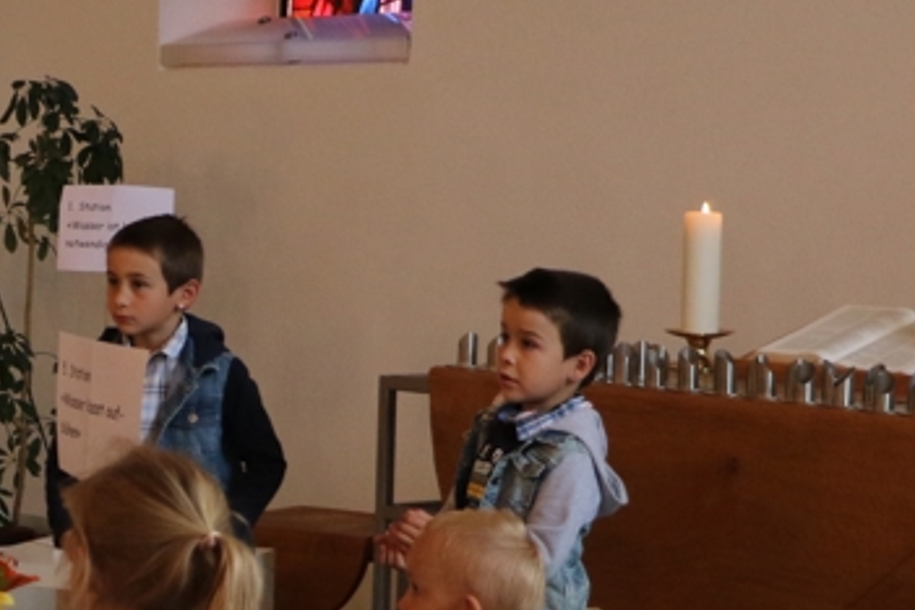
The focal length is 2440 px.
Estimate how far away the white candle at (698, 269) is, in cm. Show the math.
Edges: (706, 203), (703, 334)
True size: about 26.5 cm
Size in pixels = sqrt((706 - 703)^2 + (334 - 203)^2) = 131 px
Distance = focal length * true size / size in pixels = 2440 * 26.5 / 131 = 493.6 cm
